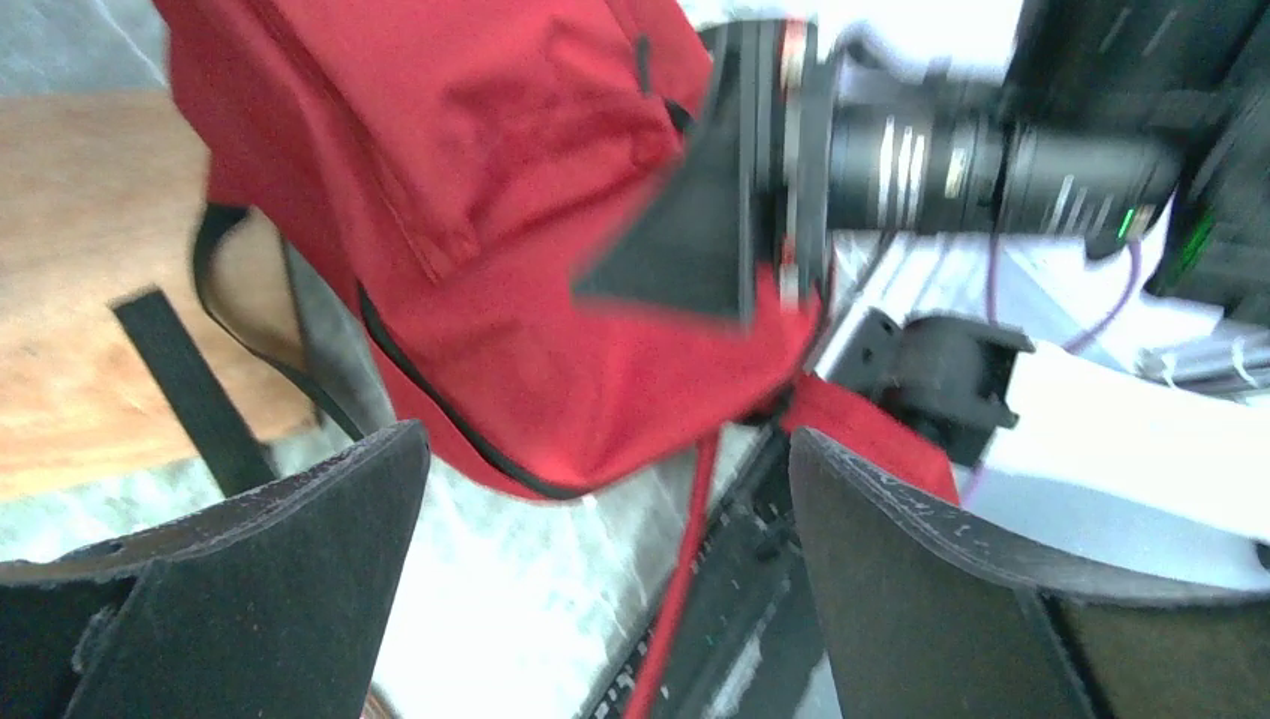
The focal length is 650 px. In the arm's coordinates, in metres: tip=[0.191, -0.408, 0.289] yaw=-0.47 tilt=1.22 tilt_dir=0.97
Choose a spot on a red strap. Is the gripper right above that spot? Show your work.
Red strap: pixel (831, 411)
Spot straight below the gripper: (474, 518)
Gap right in the picture ~ 0.205 m
Gap up in the picture ~ 0.068 m
Picture right, in the arm's axes = (cos(yaw), sin(yaw)) = (cos(-0.47), sin(-0.47)) = (0.892, -0.453)
Picture up, in the arm's axes = (-sin(yaw), cos(yaw)) = (0.453, 0.892)
Move = gap right * picture right + gap up * picture up = 0.205 * (0.892, -0.453) + 0.068 * (0.453, 0.892) = (0.214, -0.032) m
Target = tip + move = (0.191, -0.408) + (0.214, -0.032) = (0.405, -0.440) m
Length of the move = sqrt(0.214**2 + (-0.032)**2) = 0.216 m
Lined up (within 0.02 m)? 0.216 >= 0.02, so no
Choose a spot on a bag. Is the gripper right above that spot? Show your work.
Bag: pixel (447, 138)
Spot straight below the gripper: (474, 518)
Gap right in the picture ~ -0.043 m
Gap up in the picture ~ 0.167 m
Picture right, in the arm's axes = (cos(yaw), sin(yaw)) = (cos(-0.47), sin(-0.47)) = (0.892, -0.453)
Picture up, in the arm's axes = (-sin(yaw), cos(yaw)) = (0.453, 0.892)
Move = gap right * picture right + gap up * picture up = -0.043 * (0.892, -0.453) + 0.167 * (0.453, 0.892) = (0.037, 0.168) m
Target = tip + move = (0.191, -0.408) + (0.037, 0.168) = (0.228, -0.240) m
Length of the move = sqrt(0.037**2 + 0.168**2) = 0.172 m
Lined up (within 0.02 m)? 0.172 >= 0.02, so no
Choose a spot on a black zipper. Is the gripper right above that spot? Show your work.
Black zipper: pixel (372, 321)
Spot straight below the gripper: (474, 518)
Gap right in the picture ~ -0.067 m
Gap up in the picture ~ 0.083 m
Picture right, in the arm's axes = (cos(yaw), sin(yaw)) = (cos(-0.47), sin(-0.47)) = (0.892, -0.453)
Picture up, in the arm's axes = (-sin(yaw), cos(yaw)) = (0.453, 0.892)
Move = gap right * picture right + gap up * picture up = -0.067 * (0.892, -0.453) + 0.083 * (0.453, 0.892) = (-0.022, 0.104) m
Target = tip + move = (0.191, -0.408) + (-0.022, 0.104) = (0.169, -0.304) m
Length of the move = sqrt((-0.022)**2 + 0.104**2) = 0.106 m
Lined up (within 0.02 m)? 0.106 >= 0.02, so no
